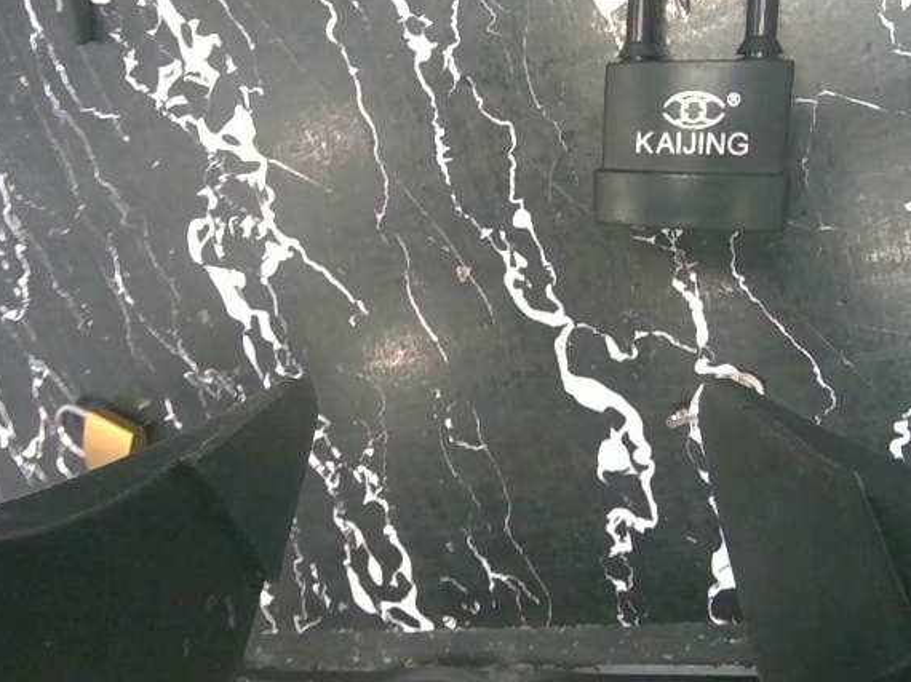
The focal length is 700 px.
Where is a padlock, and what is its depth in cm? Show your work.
Location: (691, 171)
Edges: (606, 67), (793, 75)
Size in the image = sqrt((793 - 606)^2 + (75 - 67)^2) = 187 px
Physical size ≈ 5.1 cm
Depth = focal length * physical size / size in the image = 700 * 5.1 / 187 = 19.1 cm
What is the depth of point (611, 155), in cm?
20.7
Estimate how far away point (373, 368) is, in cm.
29.1
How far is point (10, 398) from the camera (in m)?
0.38
